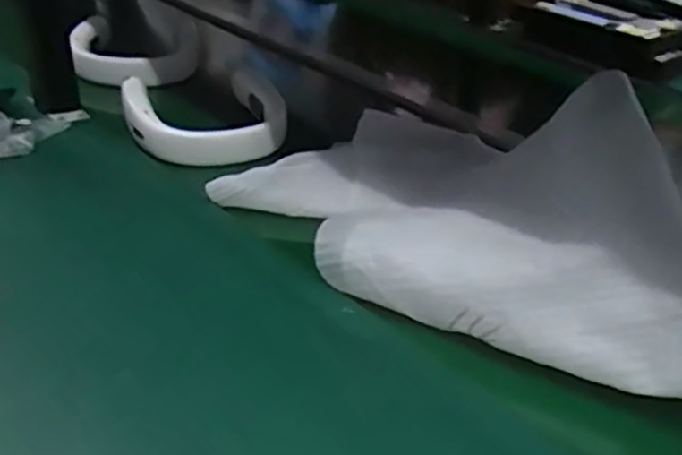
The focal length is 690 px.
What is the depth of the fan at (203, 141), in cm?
87.5
